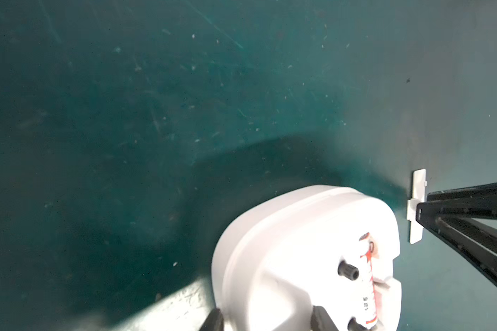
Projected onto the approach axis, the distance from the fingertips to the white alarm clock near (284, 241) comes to 0.6 cm.
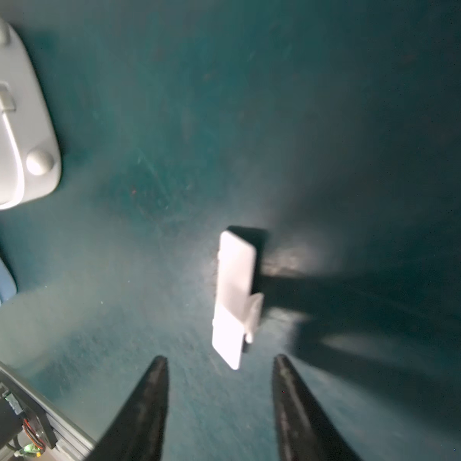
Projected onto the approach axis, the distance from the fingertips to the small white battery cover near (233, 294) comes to 2.1 cm.
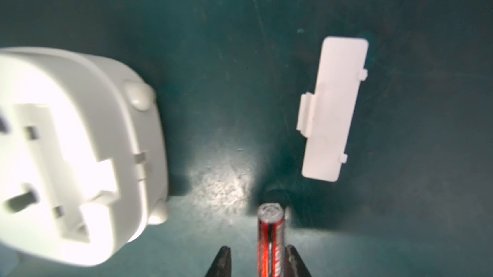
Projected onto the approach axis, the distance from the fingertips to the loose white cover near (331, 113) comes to 2.4 cm.
